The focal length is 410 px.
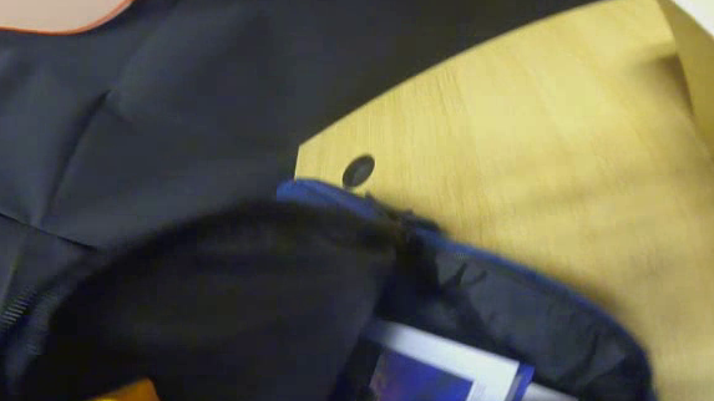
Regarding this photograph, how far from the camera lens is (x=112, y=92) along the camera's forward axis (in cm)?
48.5

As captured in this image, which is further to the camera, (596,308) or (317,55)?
(317,55)

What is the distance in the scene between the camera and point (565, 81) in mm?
363

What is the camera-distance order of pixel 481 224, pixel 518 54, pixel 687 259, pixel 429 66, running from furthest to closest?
pixel 429 66, pixel 518 54, pixel 481 224, pixel 687 259

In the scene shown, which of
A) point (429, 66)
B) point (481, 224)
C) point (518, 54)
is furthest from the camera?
point (429, 66)

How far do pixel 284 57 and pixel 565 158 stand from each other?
0.359 m

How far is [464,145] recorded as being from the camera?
41.8 cm

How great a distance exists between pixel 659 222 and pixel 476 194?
176mm

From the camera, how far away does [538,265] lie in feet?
0.958

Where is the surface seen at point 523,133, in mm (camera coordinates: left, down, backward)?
(-162, -83, -369)

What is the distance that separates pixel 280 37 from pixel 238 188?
0.328m

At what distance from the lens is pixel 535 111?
0.373 metres

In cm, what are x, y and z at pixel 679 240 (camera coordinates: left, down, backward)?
(-23.2, 1.4, -21.9)

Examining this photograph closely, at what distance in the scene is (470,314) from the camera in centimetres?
25.9

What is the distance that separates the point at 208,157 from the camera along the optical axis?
24.91 inches

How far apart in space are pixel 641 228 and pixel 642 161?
6.9 cm

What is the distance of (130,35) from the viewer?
401 mm

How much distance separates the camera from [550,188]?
0.321 metres

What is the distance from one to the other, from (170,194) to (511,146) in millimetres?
539

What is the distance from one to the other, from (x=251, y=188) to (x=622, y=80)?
59.3 centimetres

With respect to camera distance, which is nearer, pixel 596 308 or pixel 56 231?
pixel 596 308

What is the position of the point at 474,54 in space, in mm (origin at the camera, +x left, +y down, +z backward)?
(-147, -226, -478)

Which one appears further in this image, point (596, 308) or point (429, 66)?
point (429, 66)
